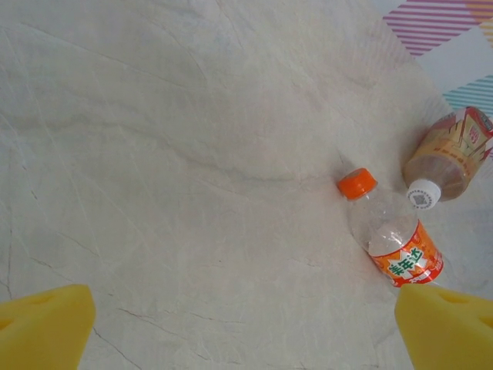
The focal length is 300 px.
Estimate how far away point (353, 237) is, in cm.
29.7
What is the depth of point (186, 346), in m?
0.189
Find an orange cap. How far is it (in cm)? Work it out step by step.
Location: (358, 183)
Edges: (342, 193), (371, 174)
Span in the image = sqrt((371 - 342)^2 + (193 - 174)^2) = 35 px
Actual span ≈ 3.0 cm
Depth = focal length * actual span / span in the image = 300 * 3.0 / 35 = 25.7 cm
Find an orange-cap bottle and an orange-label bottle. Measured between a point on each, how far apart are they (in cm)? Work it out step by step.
Orange-cap bottle: at (386, 225), depth ≈ 27.3 cm
Orange-label bottle: at (417, 262), depth ≈ 26.3 cm
Offset in the image plane ≈ 3.9 cm
Depth offset = 27.3 - 26.3 = 1.0 cm
Total distance = sqrt(offset in the image plane^2 + depth offset^2) = sqrt(3.9^2 + 1.0^2) = 4.0 cm
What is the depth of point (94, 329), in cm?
16.4
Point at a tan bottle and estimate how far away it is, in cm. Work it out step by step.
Location: (456, 146)
Edges: (422, 141), (472, 176)
Span in the image = sqrt((472 - 422)^2 + (176 - 141)^2) = 61 px
Actual span ≈ 6.9 cm
Depth = focal length * actual span / span in the image = 300 * 6.9 / 61 = 33.9 cm
